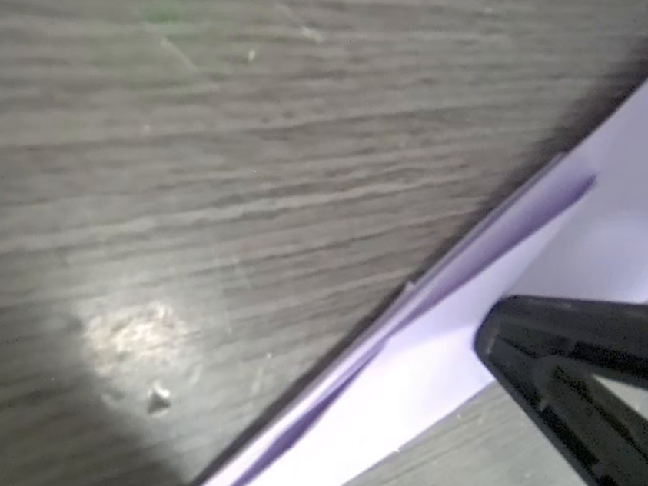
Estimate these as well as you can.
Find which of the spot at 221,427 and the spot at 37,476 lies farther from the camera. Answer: spot at 221,427
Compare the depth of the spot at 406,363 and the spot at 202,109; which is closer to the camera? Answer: spot at 202,109
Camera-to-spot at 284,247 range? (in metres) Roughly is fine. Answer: 0.09
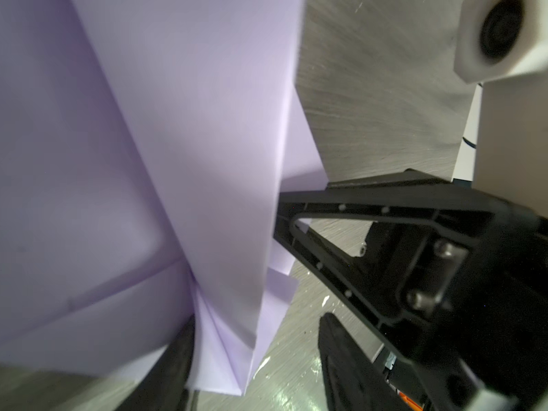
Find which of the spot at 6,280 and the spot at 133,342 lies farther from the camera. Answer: spot at 133,342
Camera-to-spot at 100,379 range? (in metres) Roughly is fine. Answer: 0.08
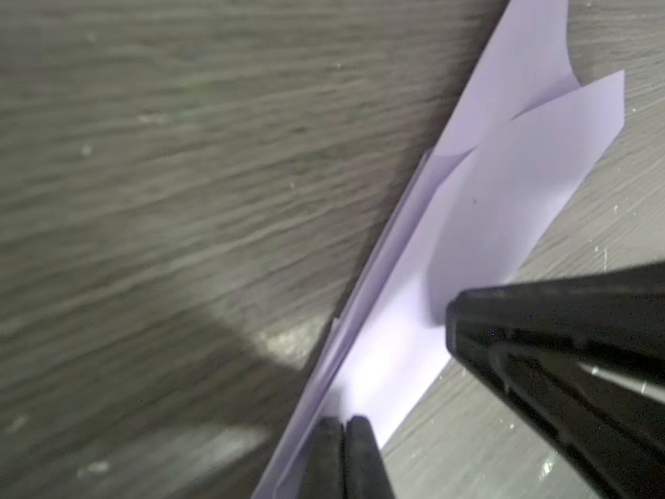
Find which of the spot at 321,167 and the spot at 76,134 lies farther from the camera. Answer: spot at 321,167
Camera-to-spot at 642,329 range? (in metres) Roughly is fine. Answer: 0.07
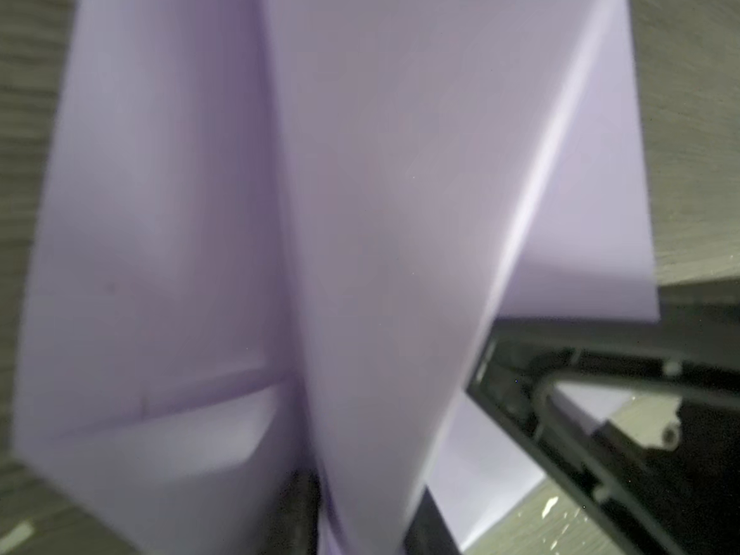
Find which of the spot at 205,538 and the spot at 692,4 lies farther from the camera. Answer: spot at 692,4
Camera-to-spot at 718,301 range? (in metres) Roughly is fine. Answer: 0.09
